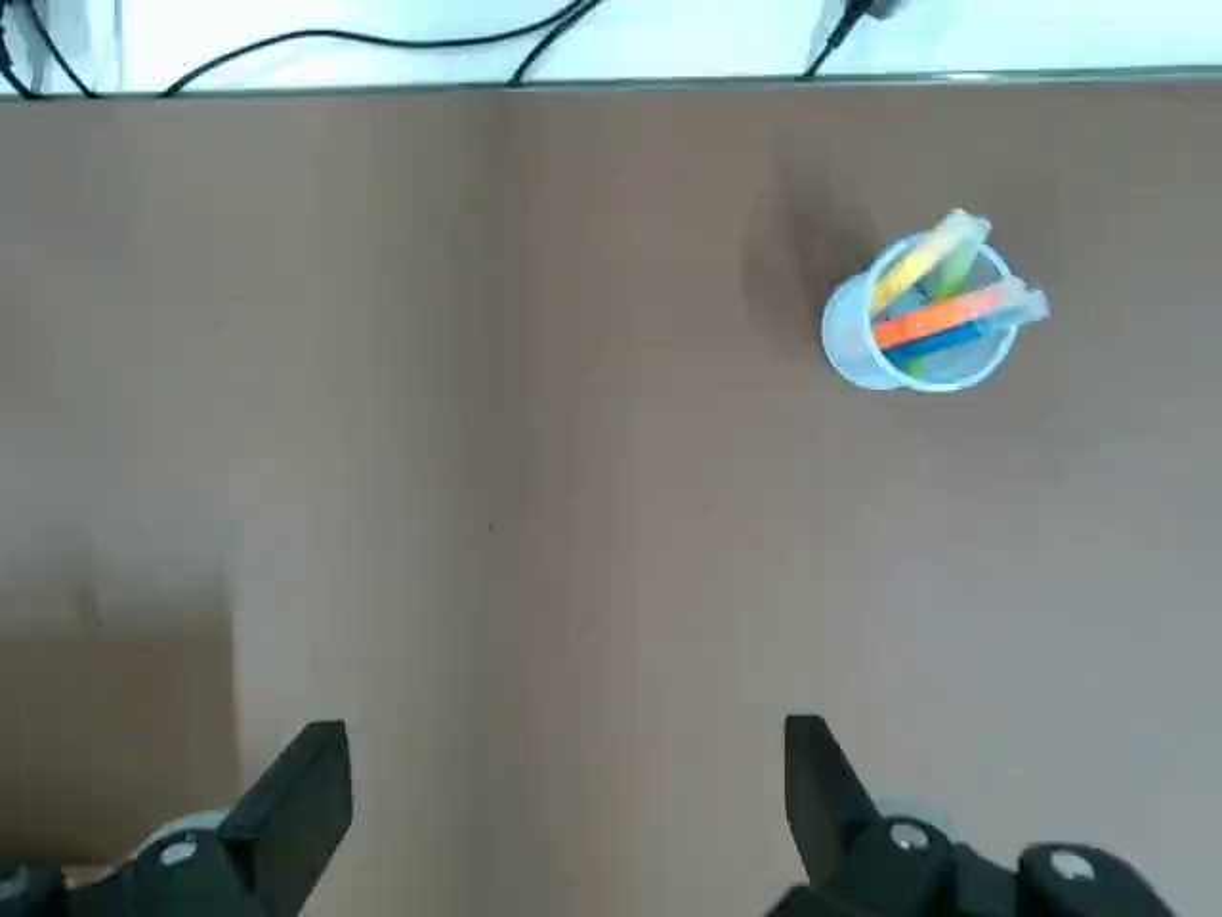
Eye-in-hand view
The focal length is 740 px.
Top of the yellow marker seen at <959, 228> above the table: 12.3 centimetres
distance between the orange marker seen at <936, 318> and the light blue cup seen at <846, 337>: 5.5 centimetres
